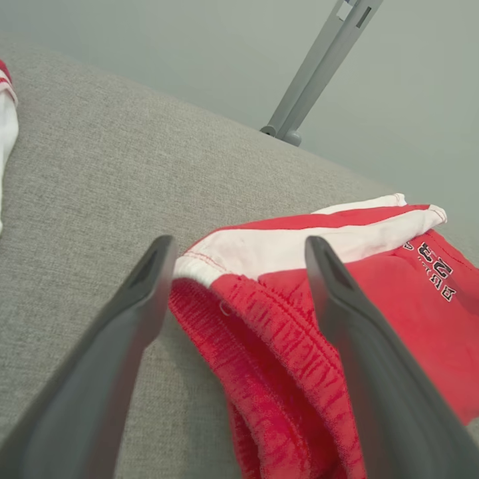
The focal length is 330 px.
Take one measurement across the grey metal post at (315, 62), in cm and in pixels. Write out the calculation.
Actual span ≈ 5.6 cm
Edges: (306, 56), (334, 73)
Apparent span = √((334 − 306)² + (73 − 56)²) = 33 px
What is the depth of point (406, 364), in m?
0.066
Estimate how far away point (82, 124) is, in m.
0.215
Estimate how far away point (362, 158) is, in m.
0.677
